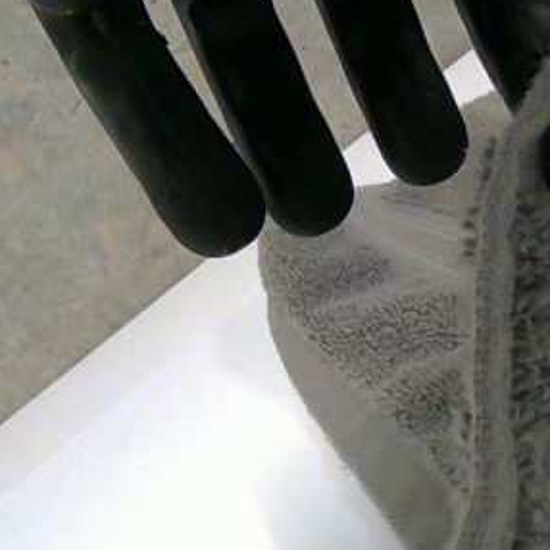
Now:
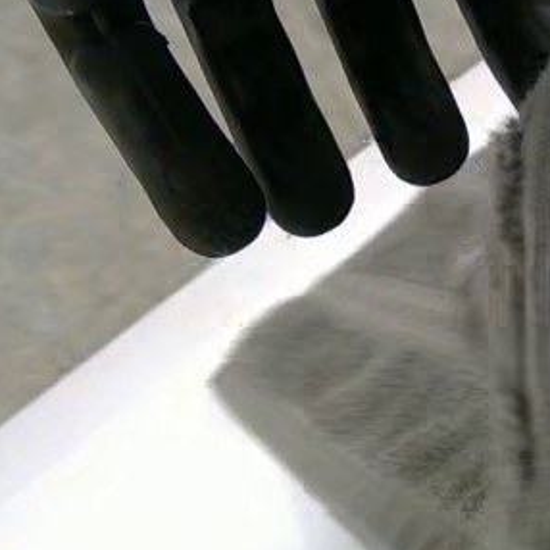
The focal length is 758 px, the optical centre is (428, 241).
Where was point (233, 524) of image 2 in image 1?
[288, 463]
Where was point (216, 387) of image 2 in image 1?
[268, 326]
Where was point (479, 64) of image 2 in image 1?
out of view
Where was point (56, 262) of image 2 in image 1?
[103, 212]
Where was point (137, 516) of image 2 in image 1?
[185, 461]
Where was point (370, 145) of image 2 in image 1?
hidden
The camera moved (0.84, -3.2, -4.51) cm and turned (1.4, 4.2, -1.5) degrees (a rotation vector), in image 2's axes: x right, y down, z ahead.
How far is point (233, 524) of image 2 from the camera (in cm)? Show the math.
In image 1: (288, 463)
Lens distortion: small
Without the rotation = (288, 463) rotated by (-1.4, -4.2, 1.5) degrees = (222, 483)
Parallax in y = 483 − 524 = -41 px
Pixels from centre = 483 − 241 = 242 px
Depth = (focal length × move down − pixels from centre × move ahead) ÷ parallax = (758 × (-3.2) − 242 × (-4.51)) ÷ (-41) = (-2425.6 − (-1091.42)) ÷ (-41) = -1334.18 ÷ (-41) = 32.5 cm
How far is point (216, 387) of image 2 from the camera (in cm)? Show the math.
In image 1: (268, 326)
Lens distortion: small
Without the rotation = (268, 326) rotated by (-1.4, -4.2, 1.5) degrees = (206, 342)
Parallax in y = 342 − 387 = -45 px
Pixels from centre = 342 − 241 = 101 px
Depth = (focal length × move down − pixels from centre × move ahead) ÷ parallax = (758 × (-3.2) − 101 × (-4.51)) ÷ (-45) = (-2425.6 − (-455.51)) ÷ (-45) = -1970.09 ÷ (-45) = 43.8 cm
